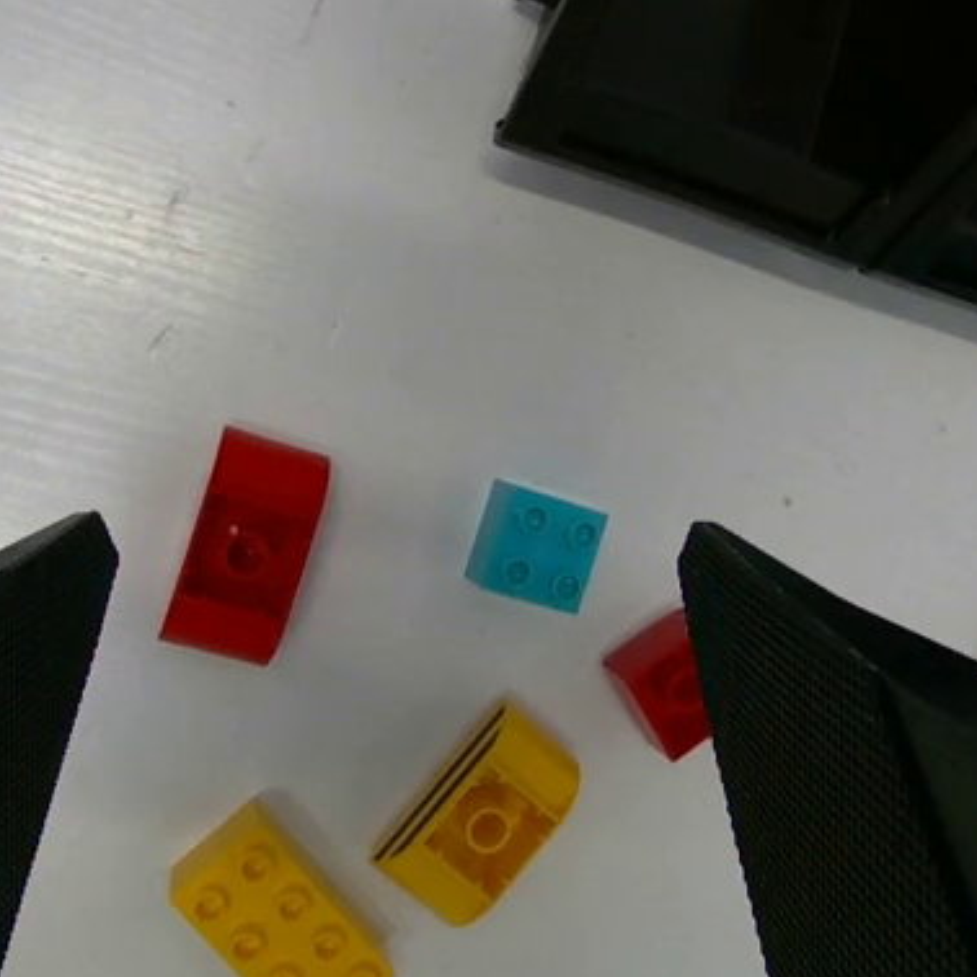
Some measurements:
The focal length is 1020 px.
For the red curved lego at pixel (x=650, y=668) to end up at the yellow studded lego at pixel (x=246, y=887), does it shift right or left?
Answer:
Left.
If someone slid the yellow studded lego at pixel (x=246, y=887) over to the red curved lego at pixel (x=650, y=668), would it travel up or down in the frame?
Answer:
Up.
